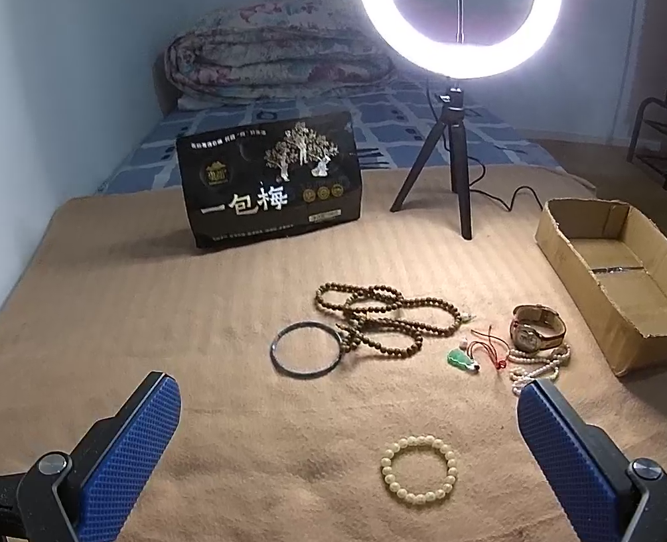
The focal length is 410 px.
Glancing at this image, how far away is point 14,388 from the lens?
0.335m

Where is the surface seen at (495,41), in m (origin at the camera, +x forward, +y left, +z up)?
(0.434, -0.206, 0.293)

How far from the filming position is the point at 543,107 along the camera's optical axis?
178.1 centimetres

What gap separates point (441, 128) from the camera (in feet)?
1.736

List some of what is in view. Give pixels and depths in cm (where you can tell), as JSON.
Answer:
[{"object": "cream bead bracelet", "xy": [418, 472]}, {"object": "tan blanket", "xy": [224, 309], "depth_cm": 44.2}]

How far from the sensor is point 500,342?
1.282 ft

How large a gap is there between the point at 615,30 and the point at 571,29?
12.05 inches

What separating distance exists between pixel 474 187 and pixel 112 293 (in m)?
0.587

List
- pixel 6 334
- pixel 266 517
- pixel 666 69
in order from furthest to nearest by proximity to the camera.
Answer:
pixel 666 69 > pixel 6 334 > pixel 266 517

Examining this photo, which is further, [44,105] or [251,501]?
[44,105]

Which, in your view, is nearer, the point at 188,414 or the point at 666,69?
the point at 188,414

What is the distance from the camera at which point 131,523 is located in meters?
0.247

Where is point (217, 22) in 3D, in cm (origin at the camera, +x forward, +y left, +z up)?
(101.2, 34.7, 72.7)

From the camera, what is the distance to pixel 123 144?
0.894 meters

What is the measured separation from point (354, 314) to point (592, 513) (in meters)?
0.362

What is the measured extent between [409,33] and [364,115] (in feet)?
2.108

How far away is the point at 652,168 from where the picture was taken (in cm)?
163.1

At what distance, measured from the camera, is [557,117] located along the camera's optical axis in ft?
5.948
